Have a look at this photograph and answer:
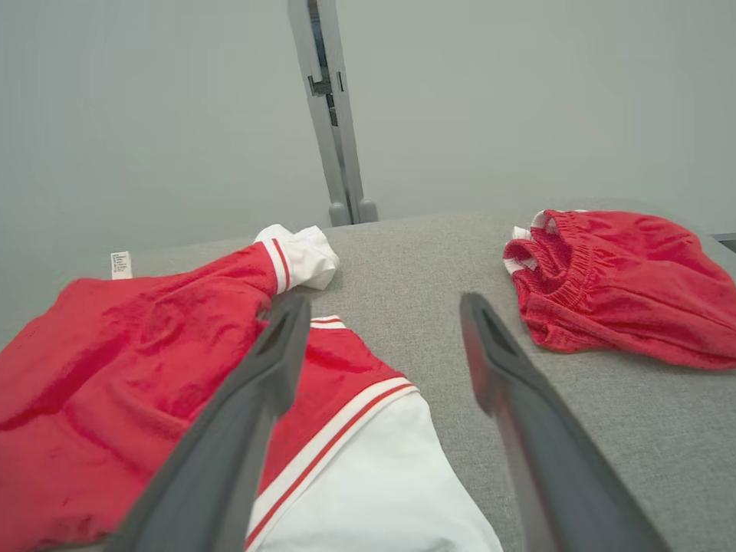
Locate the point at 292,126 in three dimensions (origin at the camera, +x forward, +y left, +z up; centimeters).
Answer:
(76.6, 15.3, 30.2)

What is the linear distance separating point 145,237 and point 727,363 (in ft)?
3.379

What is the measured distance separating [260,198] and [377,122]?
309mm

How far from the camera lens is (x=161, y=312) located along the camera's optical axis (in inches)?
12.49

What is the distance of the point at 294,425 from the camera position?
0.235 metres

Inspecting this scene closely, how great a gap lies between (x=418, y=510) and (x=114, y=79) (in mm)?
879

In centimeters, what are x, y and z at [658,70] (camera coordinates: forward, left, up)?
(67.6, -53.8, 38.0)

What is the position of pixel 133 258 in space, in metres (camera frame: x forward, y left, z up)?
(0.505, 0.314, 0.023)

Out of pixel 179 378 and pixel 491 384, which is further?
pixel 179 378

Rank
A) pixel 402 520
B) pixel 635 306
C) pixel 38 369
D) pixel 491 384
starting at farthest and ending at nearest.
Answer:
pixel 38 369, pixel 635 306, pixel 402 520, pixel 491 384

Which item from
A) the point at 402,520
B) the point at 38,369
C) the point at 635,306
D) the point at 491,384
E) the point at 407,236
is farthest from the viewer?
the point at 407,236

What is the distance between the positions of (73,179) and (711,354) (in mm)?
1081

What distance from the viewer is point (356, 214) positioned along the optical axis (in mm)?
879

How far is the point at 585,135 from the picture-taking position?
2.474 feet

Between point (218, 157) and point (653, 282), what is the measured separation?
2.584ft

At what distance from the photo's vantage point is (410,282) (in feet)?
1.220

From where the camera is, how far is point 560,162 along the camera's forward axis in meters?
0.789

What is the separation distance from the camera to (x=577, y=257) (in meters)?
0.298

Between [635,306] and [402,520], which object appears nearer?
[402,520]

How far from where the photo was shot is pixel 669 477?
0.212 m

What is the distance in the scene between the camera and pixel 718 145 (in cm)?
74.4

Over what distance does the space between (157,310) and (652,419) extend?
37.5 centimetres

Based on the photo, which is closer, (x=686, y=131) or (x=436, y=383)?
(x=436, y=383)
